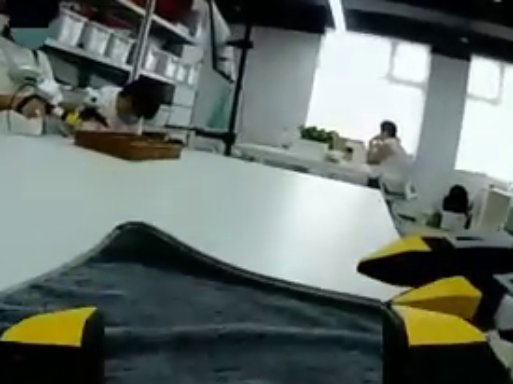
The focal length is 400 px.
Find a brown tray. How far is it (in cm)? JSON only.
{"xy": [133, 148], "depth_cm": 114.8}
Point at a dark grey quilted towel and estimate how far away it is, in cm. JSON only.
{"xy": [241, 373], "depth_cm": 23.2}
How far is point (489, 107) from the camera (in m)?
4.745
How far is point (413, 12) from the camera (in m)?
4.419
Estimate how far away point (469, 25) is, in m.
4.291
